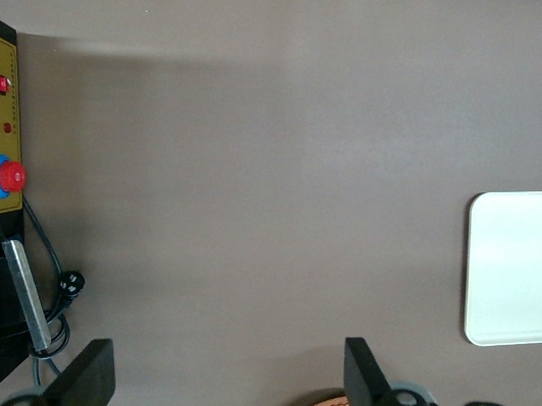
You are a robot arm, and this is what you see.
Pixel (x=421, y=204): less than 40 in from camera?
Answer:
Yes.
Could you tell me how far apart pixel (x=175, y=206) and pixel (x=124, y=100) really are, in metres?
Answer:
Best guess: 0.167 m.
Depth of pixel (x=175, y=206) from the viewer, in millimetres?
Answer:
Estimated at 588 mm.
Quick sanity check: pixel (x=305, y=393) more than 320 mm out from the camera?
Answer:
Yes.
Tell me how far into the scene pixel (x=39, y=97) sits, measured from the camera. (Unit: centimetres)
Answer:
That's 55.0 cm.
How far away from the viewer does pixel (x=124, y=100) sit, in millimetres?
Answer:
565 mm.
